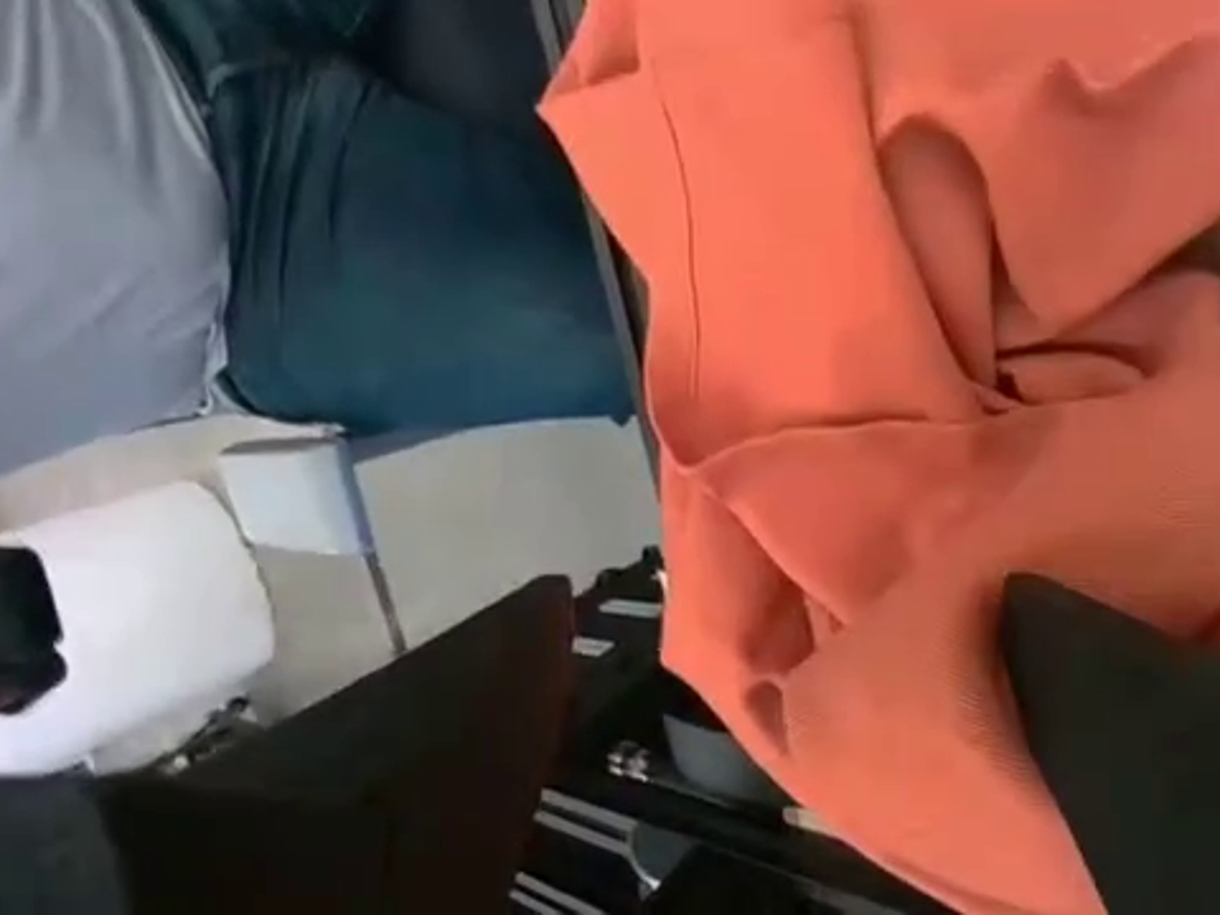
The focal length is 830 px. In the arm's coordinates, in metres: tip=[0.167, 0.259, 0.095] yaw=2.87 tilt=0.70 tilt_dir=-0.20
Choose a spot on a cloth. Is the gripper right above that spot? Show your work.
Cloth: at (903, 179)
Where the gripper would land: (989, 456)
Error right in the image ≈ -0.022 m
Error up in the image ≈ 0.049 m
Image right, in the arm's axes = (cos(yaw), sin(yaw)) = (cos(2.87), sin(2.87)) = (-0.963, 0.268)
Image up, in the arm's axes = (-sin(yaw), cos(yaw)) = (-0.268, -0.963)
Move = error right * image right + error up * image up = -0.022 * (-0.963, 0.268) + 0.049 * (-0.268, -0.963) = (0.008, -0.053) m
Target = tip + move = (0.167, 0.259) + (0.008, -0.053) = (0.175, 0.206) m
Distance to move = sqrt(0.008^2 + (-0.053)^2) = 0.054 m
Lined up (within 0.02 m)? 0.054 >= 0.02, so no
